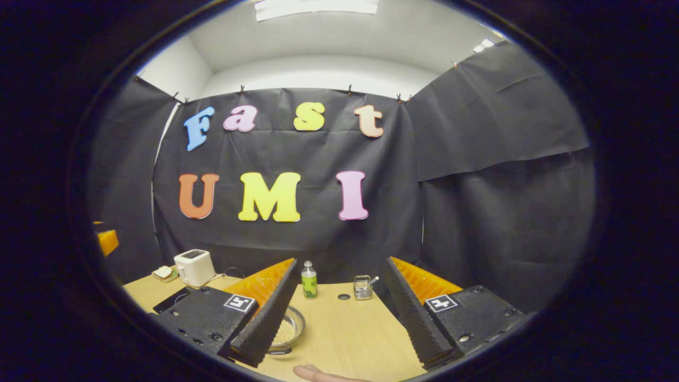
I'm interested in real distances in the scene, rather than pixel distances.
The distance of the spot at column 228, row 208 from the spot at column 366, row 220 is about 32 inches.
Ranking the spot at column 398, row 174 and the spot at column 228, row 208 by depth, the farther comes out as the spot at column 398, row 174.
Between the spot at column 398, row 166 and the spot at column 398, row 174, the distance is 2 inches.
